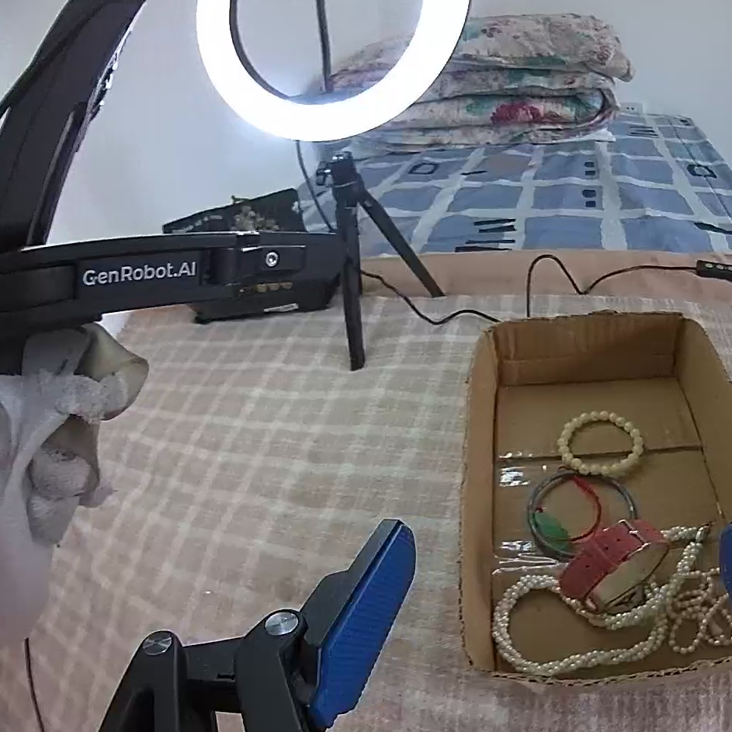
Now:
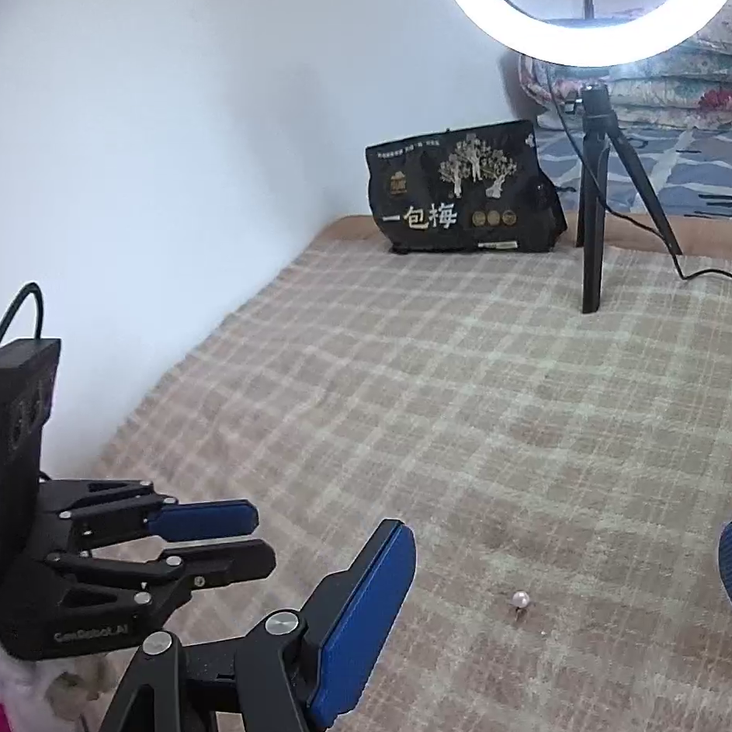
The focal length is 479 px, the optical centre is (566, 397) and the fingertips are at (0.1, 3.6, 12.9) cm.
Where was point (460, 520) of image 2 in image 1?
[260, 581]
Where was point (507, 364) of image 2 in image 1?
[285, 433]
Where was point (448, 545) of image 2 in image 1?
[254, 602]
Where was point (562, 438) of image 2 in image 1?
[329, 498]
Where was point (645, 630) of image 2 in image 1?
[403, 656]
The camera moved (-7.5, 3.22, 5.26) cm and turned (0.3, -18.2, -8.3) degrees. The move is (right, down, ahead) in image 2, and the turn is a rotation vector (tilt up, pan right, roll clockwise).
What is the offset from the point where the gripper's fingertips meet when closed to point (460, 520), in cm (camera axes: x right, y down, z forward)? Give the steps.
Same point in image 1: (260, 581)
Lens distortion: too large to triangulate
Estimated depth ≈ 27.0 cm
Right of the camera ≈ -6.2 cm
Down from the camera ≈ 7.2 cm
From the fingertips = (right, down, depth) − fingertips = (-6.2, 7.2, 27.0) − (0.1, 3.6, 12.9) = (-6.3, 3.6, 14.1) cm
Between the fingers? no
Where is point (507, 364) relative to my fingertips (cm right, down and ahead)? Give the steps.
Same point in image 1: (285, 433)
Lens distortion: too large to triangulate
Estimated depth ≈ 37.2 cm
Right of the camera = (x − centre x) × depth ÷ focal length = (507 − 566) × 37.2 ÷ 479 = -4.6 cm
Down from the camera = (y − centre y) × depth ÷ focal length = (364 − 397) × 37.2 ÷ 479 = -2.6 cm
From the fingertips = (right, down, depth) − fingertips = (-4.6, -2.6, 37.2) − (0.1, 3.6, 12.9) = (-4.7, -6.2, 24.3) cm
Between the fingers? no
